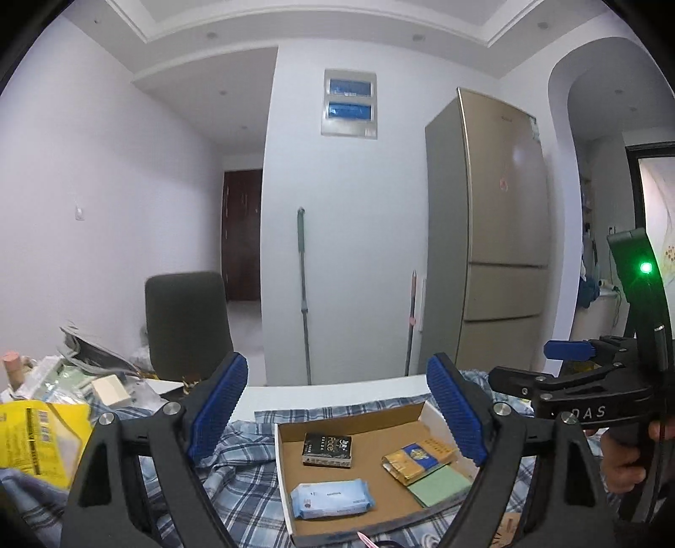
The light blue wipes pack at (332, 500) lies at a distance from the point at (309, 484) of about 3.6 centimeters.
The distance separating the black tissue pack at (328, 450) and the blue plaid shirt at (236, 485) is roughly 13.2 centimeters.
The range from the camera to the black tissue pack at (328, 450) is 29.1 centimeters.
